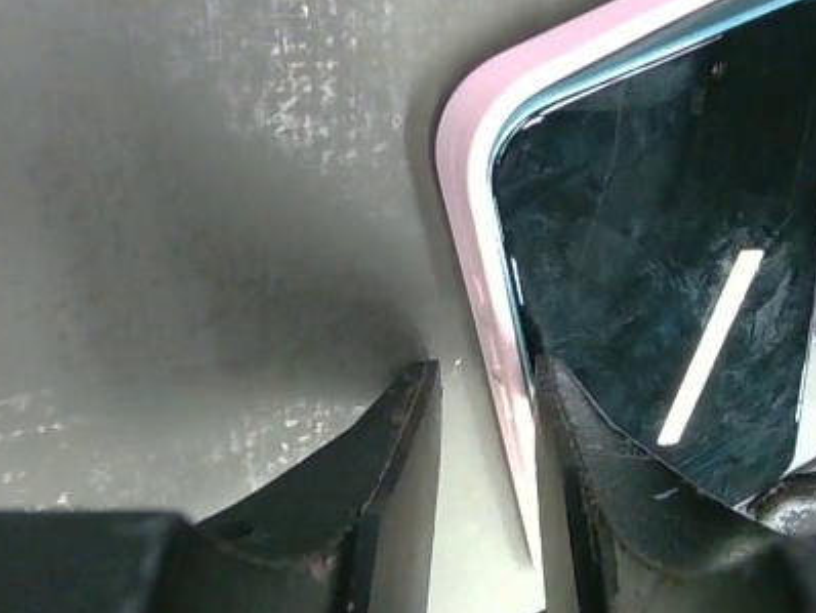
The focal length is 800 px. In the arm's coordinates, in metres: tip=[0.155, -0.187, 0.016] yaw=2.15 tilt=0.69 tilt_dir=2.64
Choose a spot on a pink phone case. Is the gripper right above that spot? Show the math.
Pink phone case: pixel (505, 80)
Going straight down, the gripper lands at: (483, 379)
Offset right in the image ≈ 0.002 m
Offset up in the image ≈ 0.058 m
Image right, in the arm's axes = (cos(yaw), sin(yaw)) = (cos(2.15), sin(2.15)) = (-0.547, 0.837)
Image up, in the arm's axes = (-sin(yaw), cos(yaw)) = (-0.837, -0.547)
Move = offset right × image right + offset up × image up = 0.002 × (-0.547, 0.837) + 0.058 × (-0.837, -0.547) = (-0.050, -0.030) m
Goal = tip + move = (0.155, -0.187) + (-0.050, -0.030) = (0.105, -0.217) m
Length of the move = √((-0.050)² + (-0.030)²) = 0.058 m
Lined up (within 0.02 m)? 0.058 ≥ 0.02, so no
